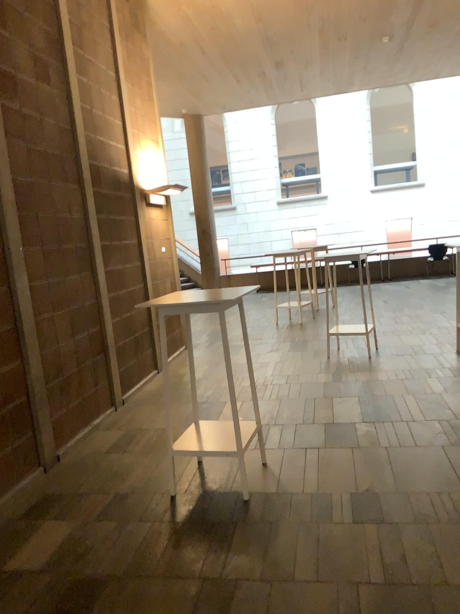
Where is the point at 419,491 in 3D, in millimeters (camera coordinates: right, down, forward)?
(1046, 1035, 2812)

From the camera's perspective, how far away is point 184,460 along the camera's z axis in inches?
124

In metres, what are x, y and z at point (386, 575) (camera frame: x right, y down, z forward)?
(0.67, 1.16, 2.18)

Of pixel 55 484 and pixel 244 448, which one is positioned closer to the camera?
pixel 244 448

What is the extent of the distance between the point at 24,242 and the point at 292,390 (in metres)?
2.68

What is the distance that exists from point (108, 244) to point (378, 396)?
2905 mm

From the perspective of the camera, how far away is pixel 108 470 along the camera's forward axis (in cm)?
349

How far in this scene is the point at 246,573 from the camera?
228 centimetres

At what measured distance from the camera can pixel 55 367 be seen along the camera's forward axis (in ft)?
12.5

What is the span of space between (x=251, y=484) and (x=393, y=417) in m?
1.41

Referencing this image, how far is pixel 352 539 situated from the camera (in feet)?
8.02

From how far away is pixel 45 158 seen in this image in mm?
3939

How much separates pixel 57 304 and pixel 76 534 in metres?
1.79

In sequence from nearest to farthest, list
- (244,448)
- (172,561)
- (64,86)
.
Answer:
1. (172,561)
2. (244,448)
3. (64,86)

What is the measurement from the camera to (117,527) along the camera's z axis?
277cm

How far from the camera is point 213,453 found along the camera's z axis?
3.01 meters

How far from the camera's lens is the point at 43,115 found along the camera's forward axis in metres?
3.97

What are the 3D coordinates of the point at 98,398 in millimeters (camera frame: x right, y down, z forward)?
(-1177, 824, 4492)

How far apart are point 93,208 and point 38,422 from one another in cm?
206

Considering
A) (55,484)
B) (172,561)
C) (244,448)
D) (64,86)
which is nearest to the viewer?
(172,561)

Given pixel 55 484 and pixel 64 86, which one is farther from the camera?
pixel 64 86

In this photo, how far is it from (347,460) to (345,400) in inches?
44.9
